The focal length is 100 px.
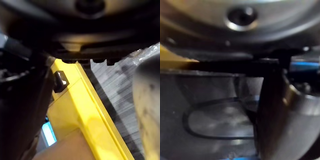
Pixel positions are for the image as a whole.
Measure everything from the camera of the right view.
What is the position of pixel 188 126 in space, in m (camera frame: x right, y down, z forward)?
(-0.060, 0.054, 0.114)

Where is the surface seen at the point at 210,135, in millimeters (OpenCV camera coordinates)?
(-34, 65, 114)

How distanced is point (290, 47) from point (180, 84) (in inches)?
4.12

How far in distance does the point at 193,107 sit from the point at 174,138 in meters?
0.05

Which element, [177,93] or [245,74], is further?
[177,93]

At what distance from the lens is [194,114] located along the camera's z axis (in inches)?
4.38

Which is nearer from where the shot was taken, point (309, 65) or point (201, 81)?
point (309, 65)

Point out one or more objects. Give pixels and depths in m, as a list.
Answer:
- dark housing [197, 110]: 0.110 m

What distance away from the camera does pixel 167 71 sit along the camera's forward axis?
2.57 inches

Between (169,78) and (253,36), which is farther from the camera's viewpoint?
(169,78)

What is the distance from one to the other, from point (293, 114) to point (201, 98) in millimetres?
92

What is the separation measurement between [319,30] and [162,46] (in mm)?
84

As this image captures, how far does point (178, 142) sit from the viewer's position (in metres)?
0.12

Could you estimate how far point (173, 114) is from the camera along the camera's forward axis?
111 mm

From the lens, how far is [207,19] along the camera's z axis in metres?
0.04

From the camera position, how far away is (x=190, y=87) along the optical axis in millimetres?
103

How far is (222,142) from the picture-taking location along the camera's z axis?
0.11 meters

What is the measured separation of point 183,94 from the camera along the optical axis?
0.348 ft
